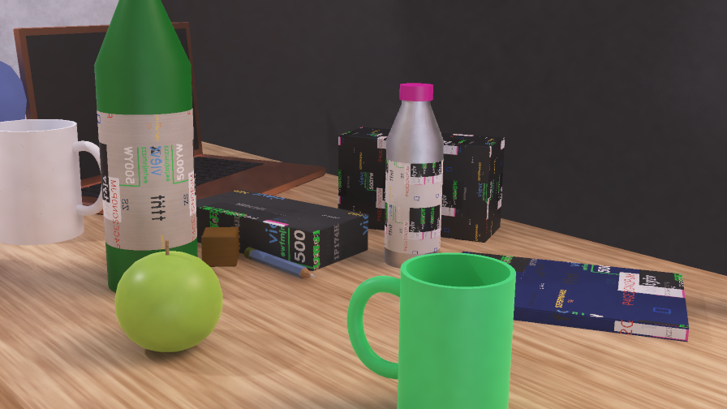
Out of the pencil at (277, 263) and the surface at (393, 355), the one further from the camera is the pencil at (277, 263).
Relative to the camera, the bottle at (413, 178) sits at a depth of 30in.
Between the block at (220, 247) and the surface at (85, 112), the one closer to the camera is the block at (220, 247).
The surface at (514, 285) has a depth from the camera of 18in.
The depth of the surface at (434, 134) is 30in.
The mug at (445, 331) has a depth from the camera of 18in.
